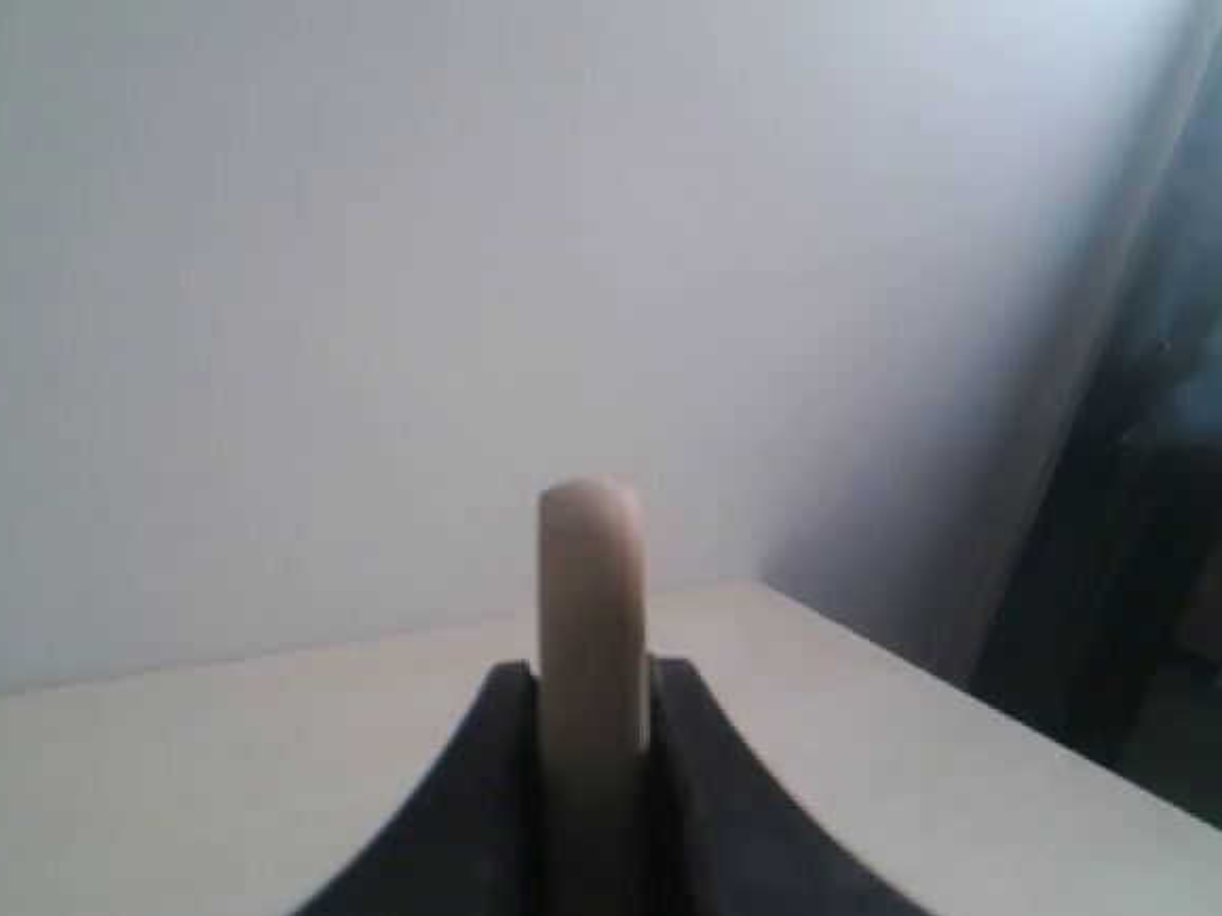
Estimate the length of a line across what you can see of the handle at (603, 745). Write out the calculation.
Physical size: about 1.0 cm
Endpoints: (539, 746), (649, 745)
Size in pixels = sqrt((649 - 539)^2 + (746 - 745)^2) = 110 px
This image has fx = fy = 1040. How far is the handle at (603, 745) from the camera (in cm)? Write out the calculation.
Distance = focal length * physical size / size in pixels = 1040 * 1.0 / 110 = 9.5 cm
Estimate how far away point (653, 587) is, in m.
0.833
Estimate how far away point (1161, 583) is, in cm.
189.4
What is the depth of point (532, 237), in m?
0.598
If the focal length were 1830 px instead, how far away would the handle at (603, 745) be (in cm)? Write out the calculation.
Distance = focal length * physical size / size in pixels = 1830 * 1.0 / 110 = 16.6 cm
